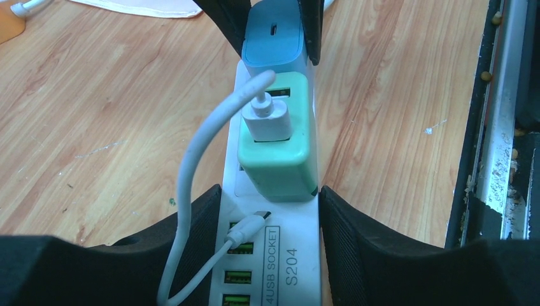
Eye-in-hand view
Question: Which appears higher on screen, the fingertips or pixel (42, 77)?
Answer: pixel (42, 77)

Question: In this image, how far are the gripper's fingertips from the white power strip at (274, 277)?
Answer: roughly 4.8 centimetres

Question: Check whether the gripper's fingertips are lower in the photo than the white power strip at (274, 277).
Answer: no

